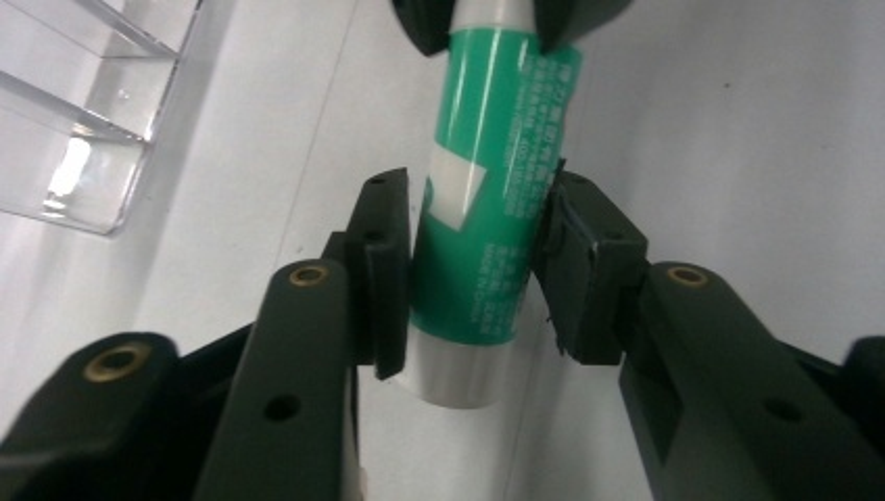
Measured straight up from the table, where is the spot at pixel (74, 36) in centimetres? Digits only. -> 2
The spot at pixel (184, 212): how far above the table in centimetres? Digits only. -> 0
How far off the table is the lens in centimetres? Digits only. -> 12
